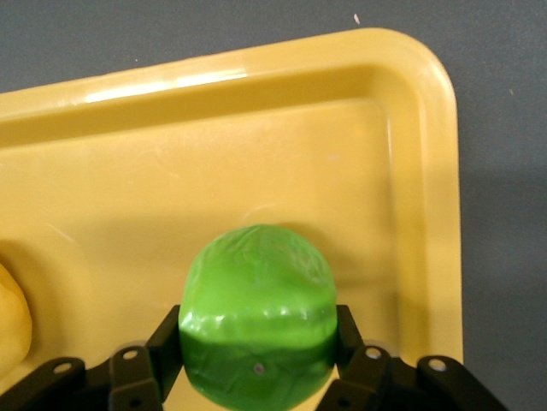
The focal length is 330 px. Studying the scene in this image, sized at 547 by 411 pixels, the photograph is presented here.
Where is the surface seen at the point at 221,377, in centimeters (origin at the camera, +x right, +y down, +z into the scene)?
(-1.9, 6.1, 11.8)

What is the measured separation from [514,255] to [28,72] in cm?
28.3

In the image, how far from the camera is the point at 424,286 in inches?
6.07

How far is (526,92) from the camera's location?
15.0 cm

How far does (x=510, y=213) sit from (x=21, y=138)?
0.886 feet

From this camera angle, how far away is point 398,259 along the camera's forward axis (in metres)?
0.17

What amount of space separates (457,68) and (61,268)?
0.820 ft

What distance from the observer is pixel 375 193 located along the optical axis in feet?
0.54

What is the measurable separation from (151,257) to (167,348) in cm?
8.0

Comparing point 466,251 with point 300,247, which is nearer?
point 300,247

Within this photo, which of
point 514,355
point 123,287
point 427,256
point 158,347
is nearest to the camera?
point 158,347

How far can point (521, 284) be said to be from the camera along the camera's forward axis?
6.50 inches

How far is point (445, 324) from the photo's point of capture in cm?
15.1

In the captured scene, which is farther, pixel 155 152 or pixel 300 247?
pixel 155 152

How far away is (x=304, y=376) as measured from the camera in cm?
12.0

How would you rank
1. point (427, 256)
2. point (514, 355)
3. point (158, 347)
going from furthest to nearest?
point (514, 355)
point (427, 256)
point (158, 347)

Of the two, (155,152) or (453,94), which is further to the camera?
(155,152)

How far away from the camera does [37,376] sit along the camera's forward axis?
10.3cm

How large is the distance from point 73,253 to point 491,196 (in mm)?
237

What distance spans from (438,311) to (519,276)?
0.05 m

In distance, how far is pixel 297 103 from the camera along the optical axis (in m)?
0.17

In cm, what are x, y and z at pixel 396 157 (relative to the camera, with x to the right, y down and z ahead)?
(5.8, -2.4, 16.0)

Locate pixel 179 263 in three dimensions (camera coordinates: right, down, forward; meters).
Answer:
(-0.056, 0.033, 0.193)
